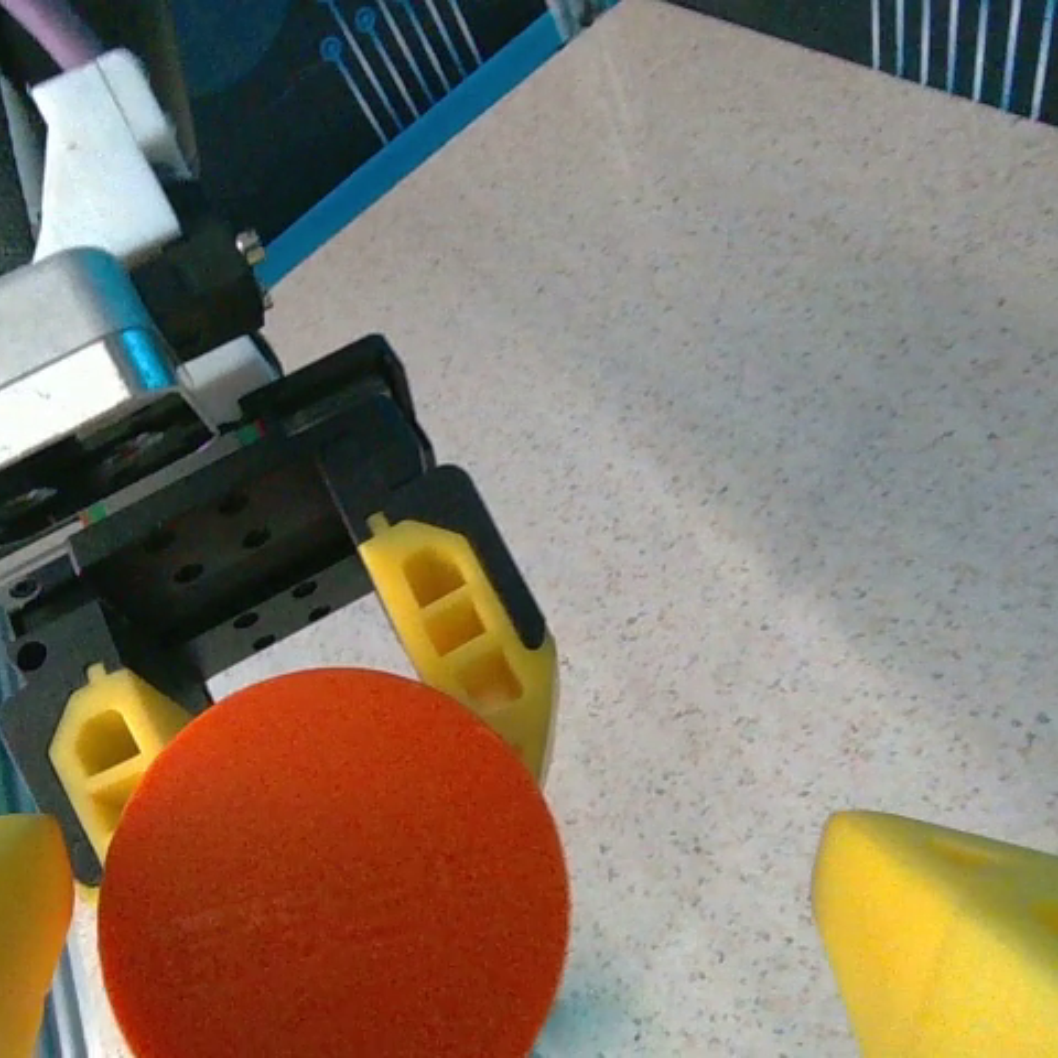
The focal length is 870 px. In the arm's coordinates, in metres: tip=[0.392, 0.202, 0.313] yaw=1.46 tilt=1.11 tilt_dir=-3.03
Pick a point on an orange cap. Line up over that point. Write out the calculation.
Orange cap: pixel (338, 869)
Spot straight below the gripper: (439, 858)
Gap right in the image ≈ -0.007 m
Gap up in the image ≈ -0.002 m
Image right, in the arm's axes = (cos(yaw), sin(yaw)) = (cos(1.46), sin(1.46)) = (0.111, 0.994)
Image up, in the arm's axes = (-sin(yaw), cos(yaw)) = (-0.994, 0.111)
Move = gap right · image right + gap up · image up = -0.007 · (0.111, 0.994) + (-0.002) · (-0.994, 0.111) = (0.001, -0.007) m
Target = tip + move = (0.392, 0.202) + (0.001, -0.007) = (0.393, 0.195) m
Length of the move = √(0.001² + (-0.007)²) = 0.007 m
Lined up to begin with (within 0.02 m)? 0.007 < 0.02, so yes
